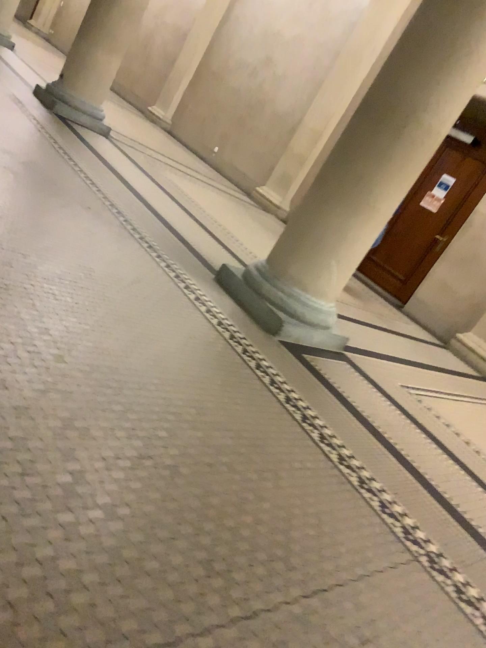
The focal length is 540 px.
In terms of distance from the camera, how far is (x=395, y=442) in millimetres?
2670

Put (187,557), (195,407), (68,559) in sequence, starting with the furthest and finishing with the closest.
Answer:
(195,407) → (187,557) → (68,559)

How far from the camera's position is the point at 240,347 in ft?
8.85

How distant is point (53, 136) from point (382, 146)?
2.88m

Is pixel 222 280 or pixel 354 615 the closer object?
pixel 354 615

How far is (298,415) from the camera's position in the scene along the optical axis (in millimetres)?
2371

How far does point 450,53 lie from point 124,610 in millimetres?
3024

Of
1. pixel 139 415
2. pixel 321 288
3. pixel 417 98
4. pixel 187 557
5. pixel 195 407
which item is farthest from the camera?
pixel 321 288

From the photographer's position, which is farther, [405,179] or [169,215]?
[169,215]

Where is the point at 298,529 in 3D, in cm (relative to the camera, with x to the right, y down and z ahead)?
(17, 64, 164)

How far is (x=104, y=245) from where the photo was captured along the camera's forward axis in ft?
9.63

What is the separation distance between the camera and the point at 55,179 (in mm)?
3520

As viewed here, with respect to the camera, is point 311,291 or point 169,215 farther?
point 169,215

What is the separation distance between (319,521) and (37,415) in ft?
3.06

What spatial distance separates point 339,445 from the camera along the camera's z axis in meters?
2.32

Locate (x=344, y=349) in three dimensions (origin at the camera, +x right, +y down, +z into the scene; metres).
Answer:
(0.70, 0.22, 3.70)

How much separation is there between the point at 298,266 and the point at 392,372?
1.12m

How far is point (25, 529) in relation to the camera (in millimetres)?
1139

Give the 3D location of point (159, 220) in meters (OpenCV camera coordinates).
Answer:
(-0.61, -0.72, 4.00)

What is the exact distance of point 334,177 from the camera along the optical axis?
10.6 feet

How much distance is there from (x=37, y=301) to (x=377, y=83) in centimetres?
227

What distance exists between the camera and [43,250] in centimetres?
247

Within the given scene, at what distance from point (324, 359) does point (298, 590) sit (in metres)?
1.93
